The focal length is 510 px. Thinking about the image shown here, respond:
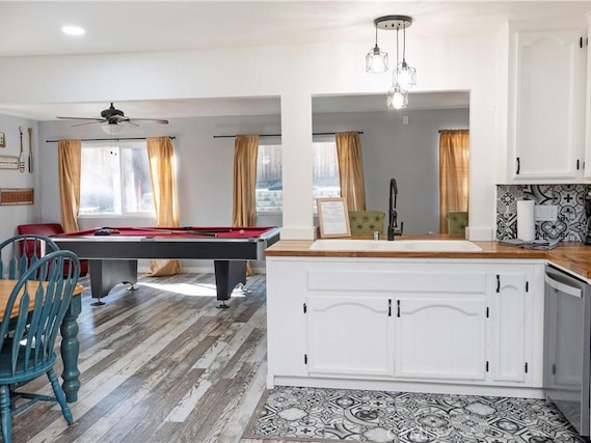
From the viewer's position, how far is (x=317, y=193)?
24.8 feet

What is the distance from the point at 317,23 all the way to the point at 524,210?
1.80 m

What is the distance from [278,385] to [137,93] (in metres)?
2.36

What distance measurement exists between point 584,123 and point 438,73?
96 centimetres

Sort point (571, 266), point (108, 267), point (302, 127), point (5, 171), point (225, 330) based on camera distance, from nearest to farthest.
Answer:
point (571, 266), point (302, 127), point (225, 330), point (108, 267), point (5, 171)

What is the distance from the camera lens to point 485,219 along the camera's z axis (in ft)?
11.5

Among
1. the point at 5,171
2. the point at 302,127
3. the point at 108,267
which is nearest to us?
the point at 302,127

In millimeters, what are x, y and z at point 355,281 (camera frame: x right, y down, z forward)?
(360, 360, 3044)

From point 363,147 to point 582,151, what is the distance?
4.27 meters

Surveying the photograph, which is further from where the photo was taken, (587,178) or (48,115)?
(48,115)

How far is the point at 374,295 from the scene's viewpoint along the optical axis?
3.04 meters

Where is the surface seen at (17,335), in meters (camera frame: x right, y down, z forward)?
(-1.30, 0.53, 2.36)

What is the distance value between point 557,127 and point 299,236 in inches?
71.7

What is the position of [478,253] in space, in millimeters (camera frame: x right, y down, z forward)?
(1044, 184, 2916)

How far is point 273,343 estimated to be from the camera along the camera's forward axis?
317cm

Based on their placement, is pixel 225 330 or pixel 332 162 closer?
pixel 225 330

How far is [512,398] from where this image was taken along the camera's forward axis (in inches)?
119

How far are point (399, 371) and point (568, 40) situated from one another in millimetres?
2289

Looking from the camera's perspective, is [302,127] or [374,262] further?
[302,127]

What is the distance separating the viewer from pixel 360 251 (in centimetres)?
301

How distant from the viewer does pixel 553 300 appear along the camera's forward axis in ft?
9.05

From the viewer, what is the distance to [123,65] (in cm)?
384

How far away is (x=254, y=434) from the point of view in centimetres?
263
